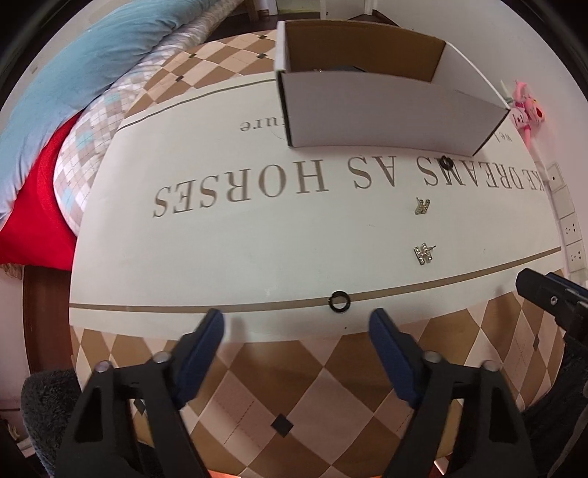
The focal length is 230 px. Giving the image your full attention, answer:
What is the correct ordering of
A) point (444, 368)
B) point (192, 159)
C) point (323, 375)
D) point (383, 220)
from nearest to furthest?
point (444, 368), point (323, 375), point (383, 220), point (192, 159)

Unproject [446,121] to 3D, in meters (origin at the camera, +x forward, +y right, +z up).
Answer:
(0.119, 0.113, 0.095)

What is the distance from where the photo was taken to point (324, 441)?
109 mm

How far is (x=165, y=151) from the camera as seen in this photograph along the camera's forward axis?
0.178 metres

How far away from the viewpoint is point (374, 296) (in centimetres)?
13.2

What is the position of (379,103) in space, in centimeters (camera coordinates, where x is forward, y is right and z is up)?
(11.6, 5.4, 9.4)

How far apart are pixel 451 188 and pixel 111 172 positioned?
0.341 meters

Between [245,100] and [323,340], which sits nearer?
[323,340]

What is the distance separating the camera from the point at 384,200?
0.148 metres

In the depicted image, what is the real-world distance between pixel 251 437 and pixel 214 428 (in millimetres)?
27

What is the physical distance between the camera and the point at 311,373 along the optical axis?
0.123 metres

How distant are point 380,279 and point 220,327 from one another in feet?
0.325

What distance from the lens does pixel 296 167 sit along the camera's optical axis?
160mm

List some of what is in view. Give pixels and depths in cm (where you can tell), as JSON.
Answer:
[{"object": "black ring", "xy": [339, 301]}, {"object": "worktop", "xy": [110, 257], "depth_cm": 15.4}, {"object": "white cardboard box", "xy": [386, 114], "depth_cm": 12.4}, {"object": "red cover", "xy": [33, 220]}, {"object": "sparkly letter earring", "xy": [423, 254], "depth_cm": 13.6}]

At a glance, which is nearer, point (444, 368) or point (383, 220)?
point (444, 368)

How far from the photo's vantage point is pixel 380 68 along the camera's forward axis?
6.87 inches

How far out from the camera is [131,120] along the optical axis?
206mm

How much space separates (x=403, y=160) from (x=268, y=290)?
14.3 centimetres
